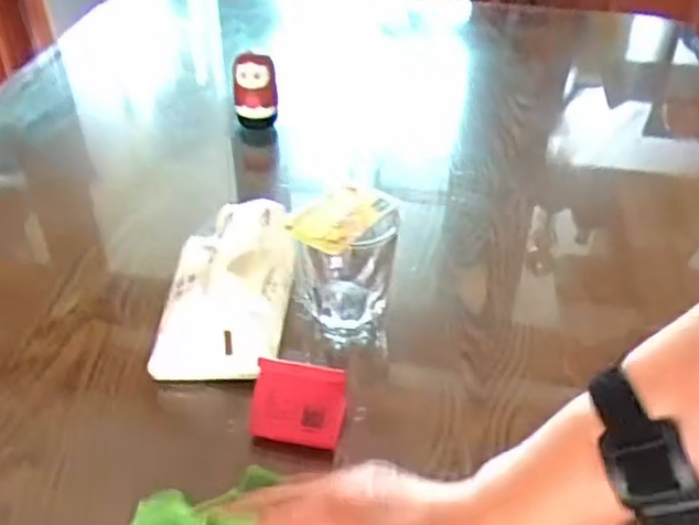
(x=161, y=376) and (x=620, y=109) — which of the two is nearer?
(x=161, y=376)

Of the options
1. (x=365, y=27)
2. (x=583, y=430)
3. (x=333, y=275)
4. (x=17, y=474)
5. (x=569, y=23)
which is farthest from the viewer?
(x=365, y=27)

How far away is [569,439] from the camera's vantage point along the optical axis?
1.107 feet

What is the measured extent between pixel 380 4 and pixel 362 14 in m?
0.058

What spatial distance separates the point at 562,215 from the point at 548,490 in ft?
6.653

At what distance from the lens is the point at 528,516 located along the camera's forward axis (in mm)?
346

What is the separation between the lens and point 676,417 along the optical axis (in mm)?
315

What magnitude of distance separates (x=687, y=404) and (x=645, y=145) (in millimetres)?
2028

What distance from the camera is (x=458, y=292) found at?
0.618 m

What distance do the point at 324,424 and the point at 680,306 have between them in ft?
7.185

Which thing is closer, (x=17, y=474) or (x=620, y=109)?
(x=17, y=474)

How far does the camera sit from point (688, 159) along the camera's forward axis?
2.221 m

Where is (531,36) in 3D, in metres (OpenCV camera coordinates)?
(0.300, -0.371, 1.194)

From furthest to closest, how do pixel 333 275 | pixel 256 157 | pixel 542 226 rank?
pixel 542 226 → pixel 256 157 → pixel 333 275

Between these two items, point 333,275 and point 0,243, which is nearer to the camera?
point 333,275

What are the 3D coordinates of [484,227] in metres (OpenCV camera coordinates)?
(0.131, -0.034, 0.703)

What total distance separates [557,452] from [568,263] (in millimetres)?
2085

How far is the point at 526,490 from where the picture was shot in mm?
346

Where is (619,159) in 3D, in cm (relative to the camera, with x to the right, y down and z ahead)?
(82.2, -31.4, 221.3)

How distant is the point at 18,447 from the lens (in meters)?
0.477

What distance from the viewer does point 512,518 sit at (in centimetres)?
34.9

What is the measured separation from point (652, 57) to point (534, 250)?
26.11 inches

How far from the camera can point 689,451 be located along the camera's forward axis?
311 mm
